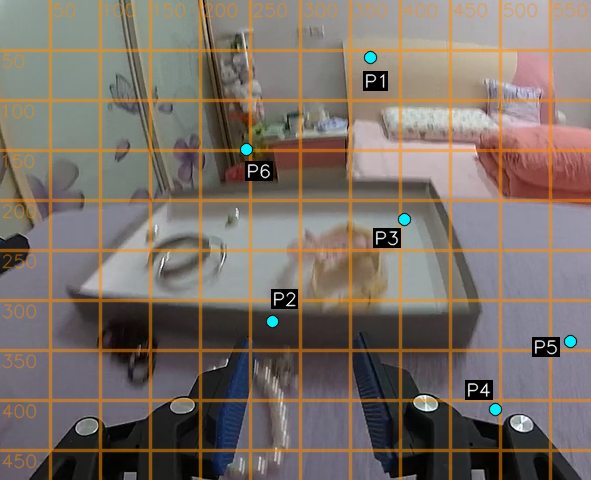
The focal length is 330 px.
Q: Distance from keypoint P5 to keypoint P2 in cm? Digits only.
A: 21.6
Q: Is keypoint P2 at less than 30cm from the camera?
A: yes
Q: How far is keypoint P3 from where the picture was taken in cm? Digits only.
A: 33.7
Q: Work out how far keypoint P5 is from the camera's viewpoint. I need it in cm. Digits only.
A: 16.5
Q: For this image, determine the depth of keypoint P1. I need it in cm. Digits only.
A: 181.5
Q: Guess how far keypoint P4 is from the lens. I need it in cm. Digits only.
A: 14.2
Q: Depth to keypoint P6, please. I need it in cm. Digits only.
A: 211.8
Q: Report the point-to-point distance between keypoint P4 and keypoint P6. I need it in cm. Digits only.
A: 214.2
